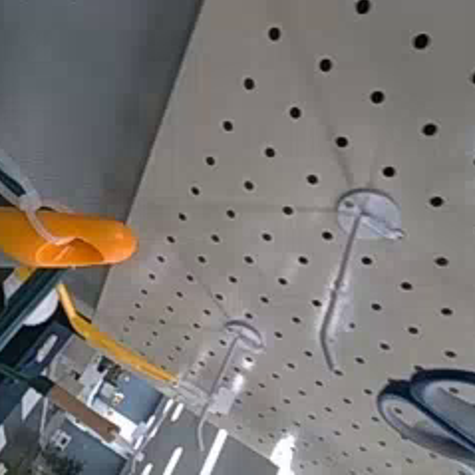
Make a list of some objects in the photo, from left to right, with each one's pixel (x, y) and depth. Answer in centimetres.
- yellow handled tool: [94, 336]; 33.6 cm
- white pegboard hook: [245, 334]; 37.4 cm
- white pegboard hook: [366, 213]; 24.3 cm

